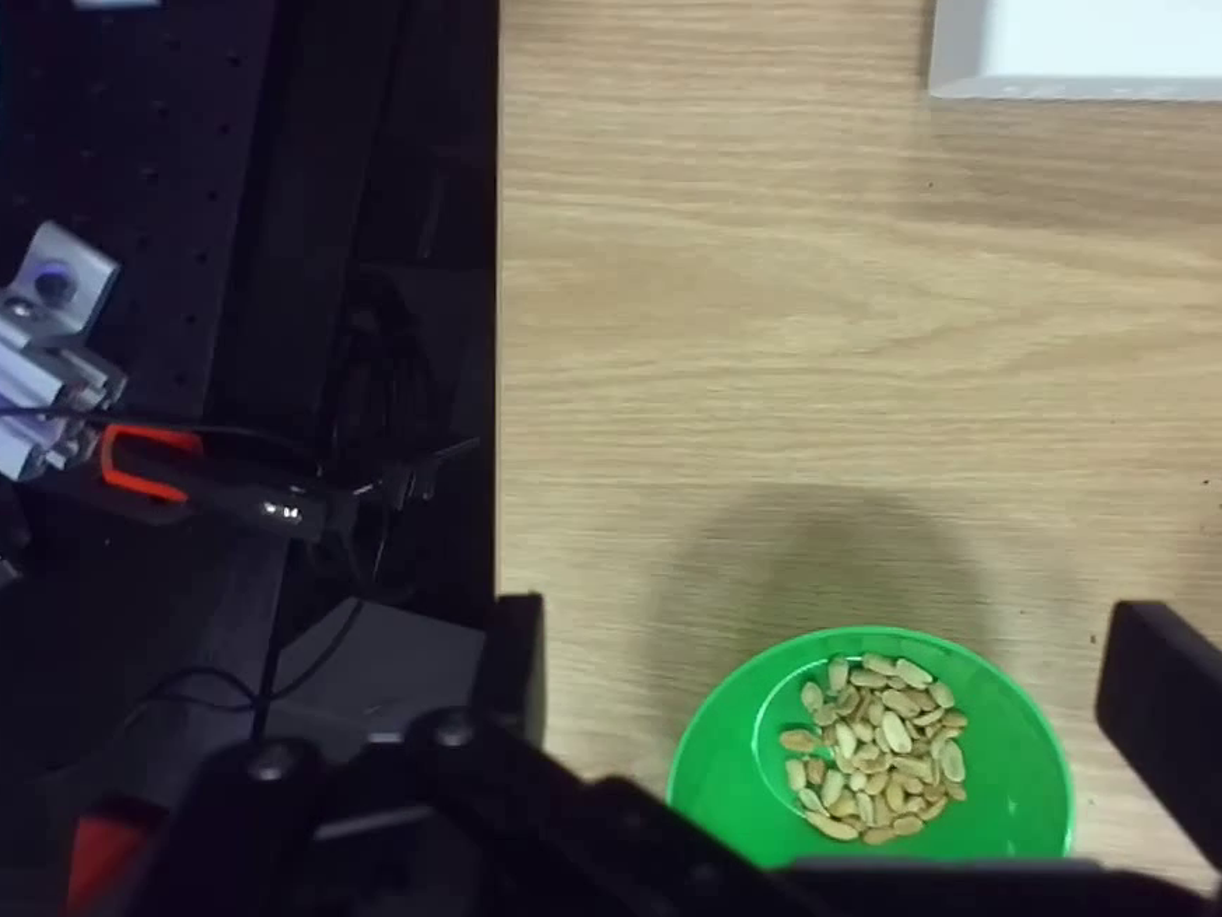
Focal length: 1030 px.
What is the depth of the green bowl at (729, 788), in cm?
40.2
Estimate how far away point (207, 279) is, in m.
0.407
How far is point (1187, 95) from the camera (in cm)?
38.7
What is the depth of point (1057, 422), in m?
0.432
